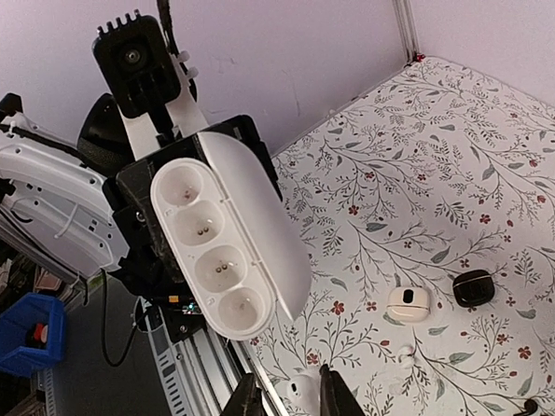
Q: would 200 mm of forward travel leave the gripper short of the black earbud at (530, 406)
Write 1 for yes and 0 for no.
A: 0
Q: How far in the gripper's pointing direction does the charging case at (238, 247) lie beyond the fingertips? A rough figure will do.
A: Roughly 20 mm.
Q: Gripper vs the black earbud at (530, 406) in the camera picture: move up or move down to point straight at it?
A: Down.
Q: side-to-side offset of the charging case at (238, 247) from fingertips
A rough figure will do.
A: Left: 16 mm.
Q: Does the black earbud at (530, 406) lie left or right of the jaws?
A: Right.
